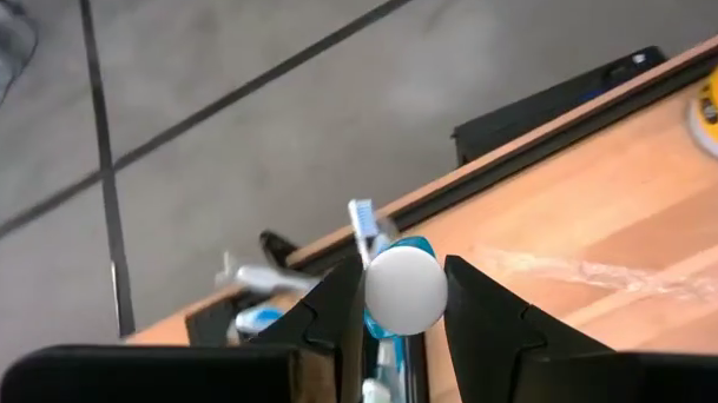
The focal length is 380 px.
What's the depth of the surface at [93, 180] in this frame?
Depth: 181.3 centimetres.
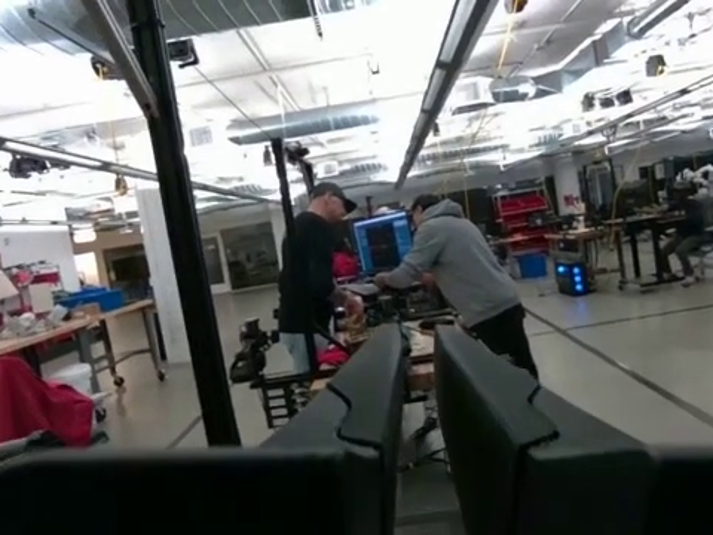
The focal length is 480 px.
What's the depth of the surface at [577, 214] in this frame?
Depth: 570.1 centimetres.
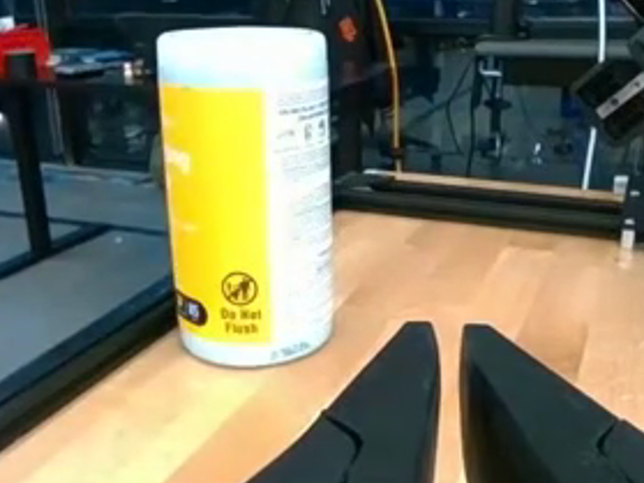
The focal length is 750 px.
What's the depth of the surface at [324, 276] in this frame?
Depth: 51.8 centimetres.
